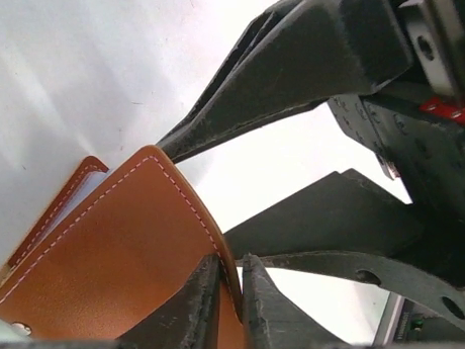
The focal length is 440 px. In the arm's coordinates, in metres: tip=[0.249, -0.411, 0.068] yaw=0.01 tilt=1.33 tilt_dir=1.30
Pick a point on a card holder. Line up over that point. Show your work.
Card holder: pixel (114, 246)
Where the gripper would land: (230, 263)
Offset right in the image ≈ -0.029 m
Offset up in the image ≈ 0.006 m
Image right, in the arm's axes = (cos(yaw), sin(yaw)) = (cos(0.01), sin(0.01)) = (1.000, 0.010)
Image up, in the arm's axes = (-sin(yaw), cos(yaw)) = (-0.010, 1.000)
Move = offset right · image right + offset up · image up = -0.029 · (1.000, 0.010) + 0.006 · (-0.010, 1.000) = (-0.029, 0.006) m
New position = tip + move = (0.249, -0.411) + (-0.029, 0.006) = (0.220, -0.405) m
Length of the move = √((-0.029)² + 0.006²) = 0.030 m
Lined up before the move (within 0.02 m)? 0.030 ≥ 0.02, so no
